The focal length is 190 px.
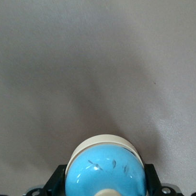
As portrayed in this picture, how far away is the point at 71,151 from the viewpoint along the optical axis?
15.9 centimetres

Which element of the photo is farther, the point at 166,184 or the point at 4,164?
the point at 4,164

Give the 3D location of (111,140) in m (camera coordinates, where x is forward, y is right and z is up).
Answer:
(0.137, 0.010, -0.032)

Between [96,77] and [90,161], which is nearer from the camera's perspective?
[90,161]

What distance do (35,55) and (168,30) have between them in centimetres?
11.0

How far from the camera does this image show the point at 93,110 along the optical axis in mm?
155

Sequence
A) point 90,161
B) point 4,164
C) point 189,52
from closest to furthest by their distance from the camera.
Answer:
point 90,161 < point 189,52 < point 4,164

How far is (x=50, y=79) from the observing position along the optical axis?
158 millimetres

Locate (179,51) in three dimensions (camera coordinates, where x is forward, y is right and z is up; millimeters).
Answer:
(146, 66, 38)

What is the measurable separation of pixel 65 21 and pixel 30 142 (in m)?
0.104

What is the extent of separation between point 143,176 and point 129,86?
71 millimetres

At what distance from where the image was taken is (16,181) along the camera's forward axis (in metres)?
0.165

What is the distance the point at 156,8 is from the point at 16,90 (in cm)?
13.2

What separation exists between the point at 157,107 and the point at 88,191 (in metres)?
0.083

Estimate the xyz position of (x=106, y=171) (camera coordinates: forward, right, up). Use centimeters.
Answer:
(11.4, 0.5, -4.6)

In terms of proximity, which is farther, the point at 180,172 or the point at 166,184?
the point at 180,172

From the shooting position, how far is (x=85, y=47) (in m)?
0.153

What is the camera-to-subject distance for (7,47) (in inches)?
6.29

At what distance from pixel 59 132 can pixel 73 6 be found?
4.08 inches

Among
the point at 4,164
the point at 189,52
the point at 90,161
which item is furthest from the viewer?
the point at 4,164

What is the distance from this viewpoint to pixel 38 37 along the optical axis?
0.157m

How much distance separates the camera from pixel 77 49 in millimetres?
154

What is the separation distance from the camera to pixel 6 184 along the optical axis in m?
0.166
